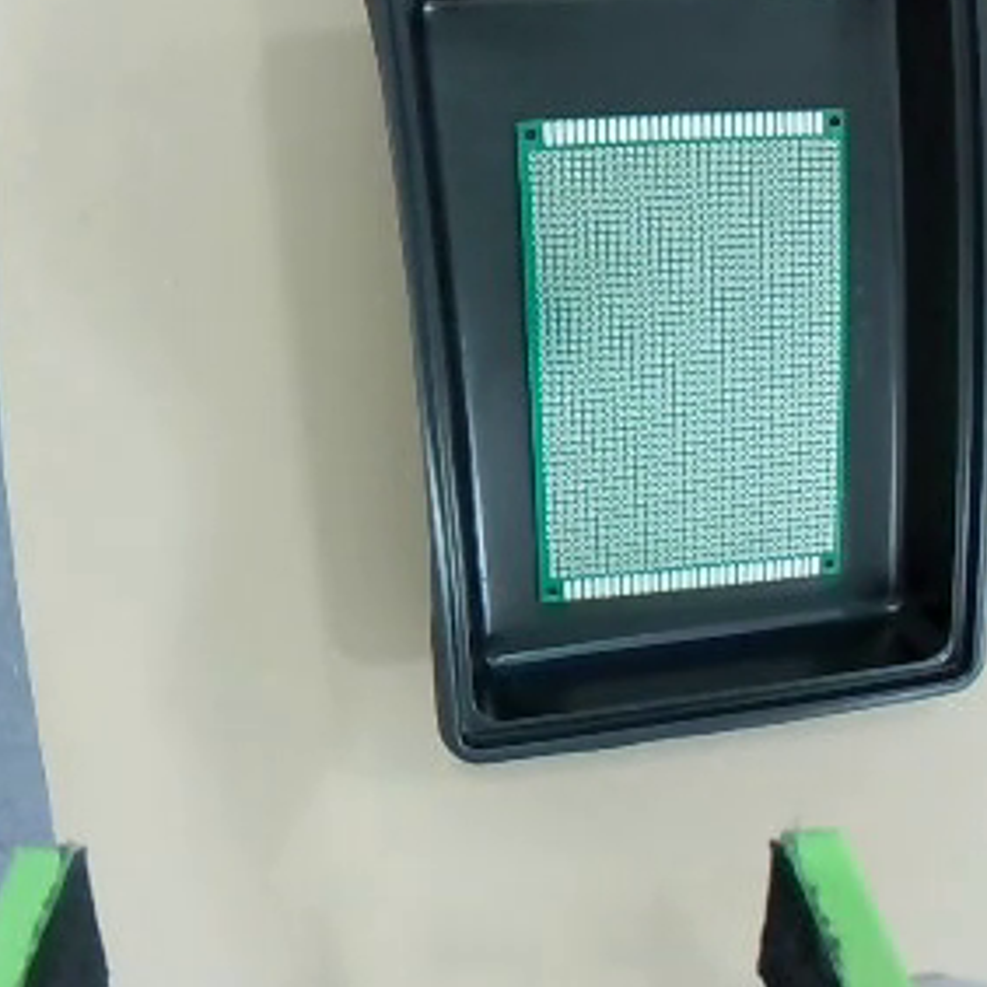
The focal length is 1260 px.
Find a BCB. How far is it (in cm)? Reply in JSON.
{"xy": [680, 355], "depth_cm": 30.0}
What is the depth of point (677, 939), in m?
0.357
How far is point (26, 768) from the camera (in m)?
1.311
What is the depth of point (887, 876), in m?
0.355
